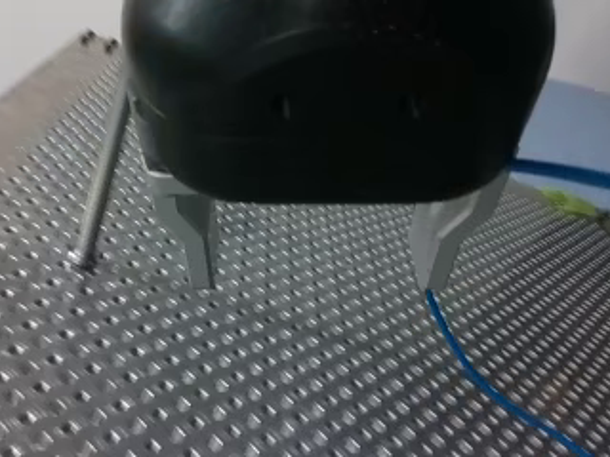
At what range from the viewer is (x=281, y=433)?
315mm

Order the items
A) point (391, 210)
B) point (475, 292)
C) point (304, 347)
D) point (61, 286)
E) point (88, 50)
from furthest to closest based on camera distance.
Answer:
point (88, 50) > point (391, 210) > point (475, 292) > point (304, 347) > point (61, 286)

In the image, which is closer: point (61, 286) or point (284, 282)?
point (61, 286)

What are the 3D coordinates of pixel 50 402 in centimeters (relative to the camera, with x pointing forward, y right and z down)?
(27.5, -12.4, 8.5)

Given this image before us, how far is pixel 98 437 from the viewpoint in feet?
0.88

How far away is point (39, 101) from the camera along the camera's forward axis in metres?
0.54

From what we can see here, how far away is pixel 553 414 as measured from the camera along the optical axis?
0.43m

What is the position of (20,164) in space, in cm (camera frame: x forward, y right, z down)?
(43.5, -21.8, -4.9)

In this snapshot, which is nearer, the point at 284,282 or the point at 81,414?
the point at 81,414

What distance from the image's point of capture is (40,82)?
1.871 ft

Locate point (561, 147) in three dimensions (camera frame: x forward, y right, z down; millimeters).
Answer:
(1069, 456, -144)

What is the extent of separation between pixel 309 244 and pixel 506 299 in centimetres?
19.9

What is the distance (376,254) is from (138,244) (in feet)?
0.73

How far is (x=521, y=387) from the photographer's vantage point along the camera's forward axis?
0.44 m

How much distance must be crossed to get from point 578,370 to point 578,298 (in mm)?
144

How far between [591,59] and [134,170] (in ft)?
4.48

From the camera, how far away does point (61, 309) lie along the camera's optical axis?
1.077 ft

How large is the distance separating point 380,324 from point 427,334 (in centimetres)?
4.1

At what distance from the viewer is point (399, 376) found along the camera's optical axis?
1.302 feet

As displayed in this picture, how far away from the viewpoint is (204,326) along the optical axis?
363 millimetres

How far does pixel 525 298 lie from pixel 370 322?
0.21 metres

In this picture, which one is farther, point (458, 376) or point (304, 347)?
point (458, 376)

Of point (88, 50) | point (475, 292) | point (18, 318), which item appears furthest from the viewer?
point (88, 50)
